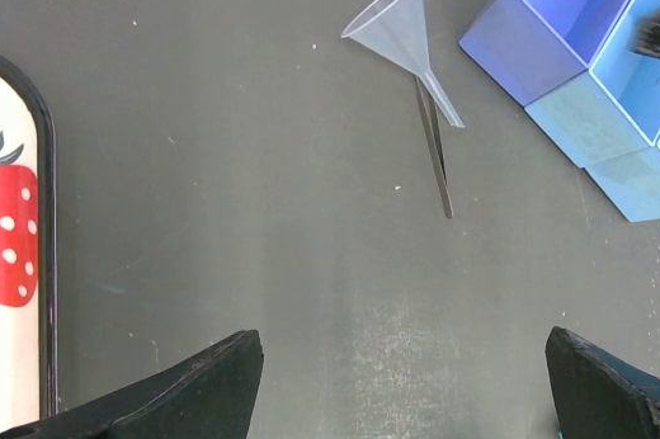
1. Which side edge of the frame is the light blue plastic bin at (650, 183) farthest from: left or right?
left
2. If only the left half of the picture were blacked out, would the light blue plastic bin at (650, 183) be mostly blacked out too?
no
